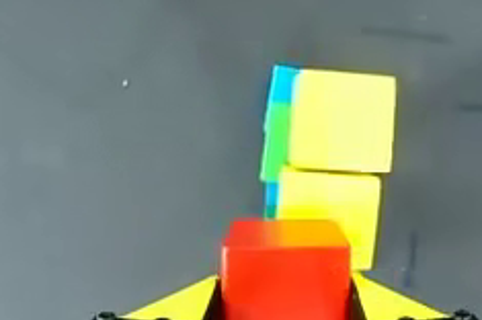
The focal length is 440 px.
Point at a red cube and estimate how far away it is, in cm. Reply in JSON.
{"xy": [284, 271], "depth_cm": 9.3}
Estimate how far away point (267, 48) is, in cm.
21.8
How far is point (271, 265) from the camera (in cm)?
9.3
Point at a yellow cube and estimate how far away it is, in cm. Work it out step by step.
Location: (343, 113)
Endpoints: (292, 118), (392, 125)
Size in the image = sqrt((392 - 292)^2 + (125 - 118)^2) = 100 px
Real size ≈ 3.1 cm
Distance = focal length * real size / size in the image = 440 * 3.1 / 100 = 13.6 cm
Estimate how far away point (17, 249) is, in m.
0.21
